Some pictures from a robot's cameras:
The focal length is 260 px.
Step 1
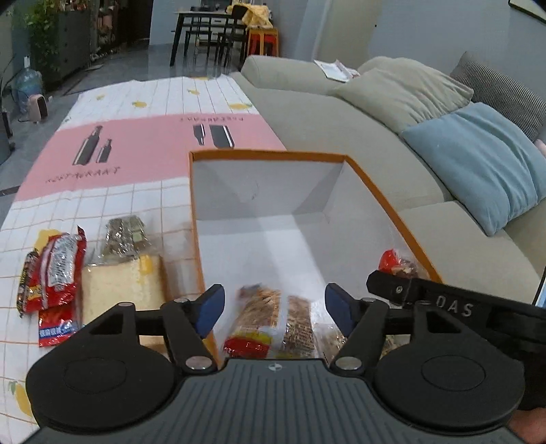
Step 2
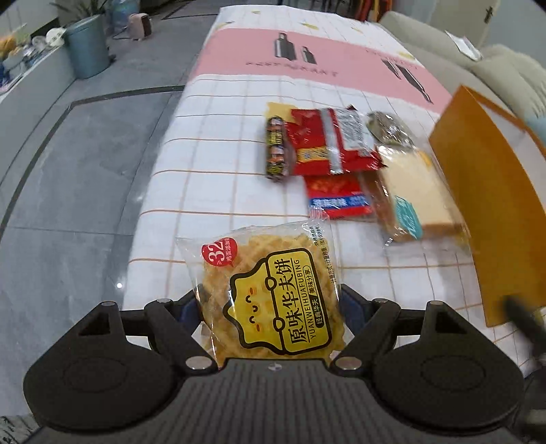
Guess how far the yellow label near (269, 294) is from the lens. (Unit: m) 0.117
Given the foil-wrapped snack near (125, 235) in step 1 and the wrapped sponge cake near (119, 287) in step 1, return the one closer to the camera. wrapped sponge cake
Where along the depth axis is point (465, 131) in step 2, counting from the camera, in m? 0.238
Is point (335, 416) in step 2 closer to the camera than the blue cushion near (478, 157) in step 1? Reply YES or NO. YES
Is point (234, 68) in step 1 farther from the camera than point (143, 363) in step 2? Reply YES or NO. YES
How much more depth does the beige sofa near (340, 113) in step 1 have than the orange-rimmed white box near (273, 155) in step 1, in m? 0.485
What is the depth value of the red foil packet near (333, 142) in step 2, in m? 0.231
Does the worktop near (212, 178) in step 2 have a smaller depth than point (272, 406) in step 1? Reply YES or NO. NO
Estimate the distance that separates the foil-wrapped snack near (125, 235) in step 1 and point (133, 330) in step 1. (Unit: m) 0.238
